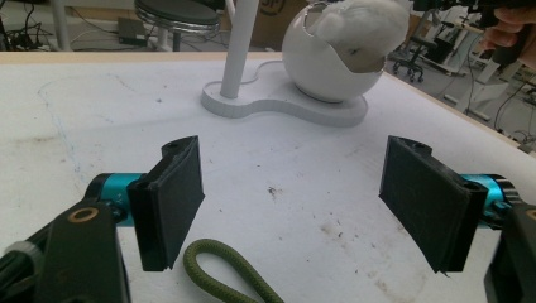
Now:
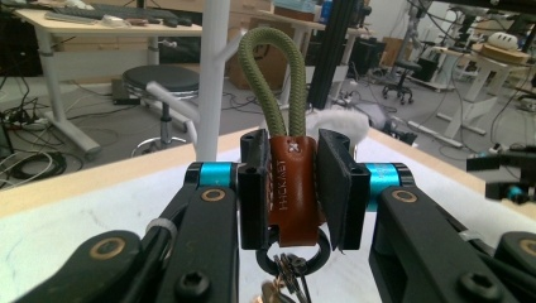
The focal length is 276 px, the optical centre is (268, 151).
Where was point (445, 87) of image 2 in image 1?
[456, 71]
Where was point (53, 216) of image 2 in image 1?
[83, 72]
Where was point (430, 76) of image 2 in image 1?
[443, 58]
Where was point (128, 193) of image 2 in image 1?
[154, 70]
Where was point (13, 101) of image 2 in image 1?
[15, 25]
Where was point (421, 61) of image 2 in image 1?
[437, 40]
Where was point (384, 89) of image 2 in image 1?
[396, 64]
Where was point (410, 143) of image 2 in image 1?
hidden
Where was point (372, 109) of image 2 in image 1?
hidden
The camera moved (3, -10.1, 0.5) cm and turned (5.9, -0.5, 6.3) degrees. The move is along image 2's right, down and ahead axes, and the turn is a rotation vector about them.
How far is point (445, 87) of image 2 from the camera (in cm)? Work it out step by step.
Match in image 1: (456, 71)
Lens distortion: small
With the camera's turn undone = (456, 71) rotated by (-5.9, 0.5, -6.3) degrees = (446, 81)
Shift in y = 81 - 87 = -6 px, too small to triangulate
Depth by eye ≈ 389.1 cm
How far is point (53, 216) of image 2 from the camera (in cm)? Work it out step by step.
Match in image 1: (83, 72)
Lens distortion: small
With the camera's turn undone = (83, 72) rotated by (-5.9, 0.5, -6.3) degrees = (84, 122)
Shift in y = 122 - 216 = -94 px
Pixels from centre = 122 - 151 = -29 px
Depth = (focal length × move down - pixels from centre × move ahead) / shift = (276 × (-10.1) - (-29) × 0.5) / (-94) = (-2787.6 - (-14.5)) / (-94) = -2773.1 / (-94) = 29.5 cm
